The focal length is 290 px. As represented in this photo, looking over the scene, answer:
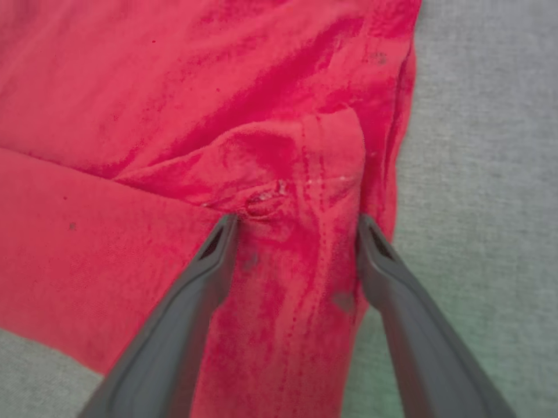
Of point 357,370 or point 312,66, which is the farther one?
point 312,66

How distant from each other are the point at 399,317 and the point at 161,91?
0.447ft

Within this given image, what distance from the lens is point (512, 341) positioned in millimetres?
83

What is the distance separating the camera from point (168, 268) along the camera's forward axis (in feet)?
0.360

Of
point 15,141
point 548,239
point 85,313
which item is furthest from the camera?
point 15,141

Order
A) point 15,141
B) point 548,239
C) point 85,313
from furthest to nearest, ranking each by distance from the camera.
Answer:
point 15,141
point 85,313
point 548,239

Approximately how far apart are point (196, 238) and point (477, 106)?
0.397ft

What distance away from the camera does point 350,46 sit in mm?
123

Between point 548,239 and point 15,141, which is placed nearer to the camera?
point 548,239

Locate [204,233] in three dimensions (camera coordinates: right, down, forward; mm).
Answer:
(-28, 9, 108)

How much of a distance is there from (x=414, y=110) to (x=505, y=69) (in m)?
0.043

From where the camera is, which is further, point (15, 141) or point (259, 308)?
point (15, 141)

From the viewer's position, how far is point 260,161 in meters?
0.104

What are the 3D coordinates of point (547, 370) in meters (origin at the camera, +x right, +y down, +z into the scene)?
(0.082, 0.050, 0.079)

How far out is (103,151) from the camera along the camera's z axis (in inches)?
5.27

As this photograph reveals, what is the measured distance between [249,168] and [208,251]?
0.112 feet

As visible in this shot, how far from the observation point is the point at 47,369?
113 millimetres

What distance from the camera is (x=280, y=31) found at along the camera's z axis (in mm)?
128

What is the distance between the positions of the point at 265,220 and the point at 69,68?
0.501 ft

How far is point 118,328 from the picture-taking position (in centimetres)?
10.9

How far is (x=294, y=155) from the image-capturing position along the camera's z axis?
0.096 meters

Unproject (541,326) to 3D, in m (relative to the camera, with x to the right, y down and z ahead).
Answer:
(0.082, 0.037, 0.082)

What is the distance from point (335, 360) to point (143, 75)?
0.507 ft
